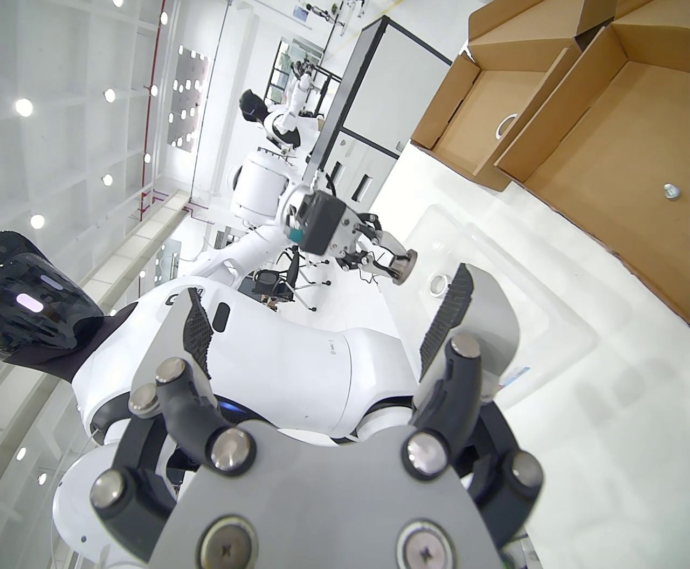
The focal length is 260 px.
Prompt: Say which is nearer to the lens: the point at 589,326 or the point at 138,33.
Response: The point at 589,326.

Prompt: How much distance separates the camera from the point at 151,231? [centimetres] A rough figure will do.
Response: About 547 centimetres.

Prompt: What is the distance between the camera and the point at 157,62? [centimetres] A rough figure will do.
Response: About 462 centimetres.

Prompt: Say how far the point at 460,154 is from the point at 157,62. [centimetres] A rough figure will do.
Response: About 659 centimetres.

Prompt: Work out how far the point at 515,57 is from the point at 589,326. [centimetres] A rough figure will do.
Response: About 50 centimetres.

